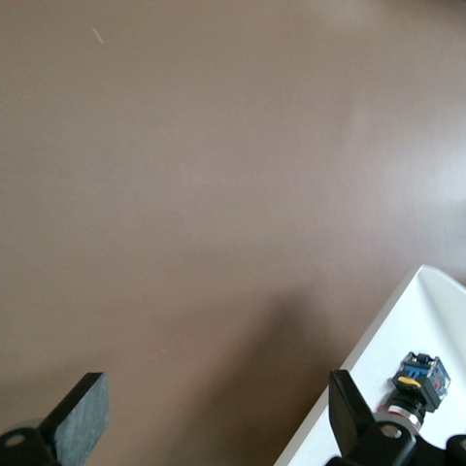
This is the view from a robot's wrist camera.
> Whether the button at <420, 380> is to the gripper's right.
A. Yes B. No
A.
> From what the wrist cam shows, up or down to be dead-on the button at <420, 380>?
A. up B. down
B.
> How far forward is the button at <420, 380>, measured from the fingertips along where the gripper points?
A. 444mm B. 149mm C. 257mm D. 86mm
B.
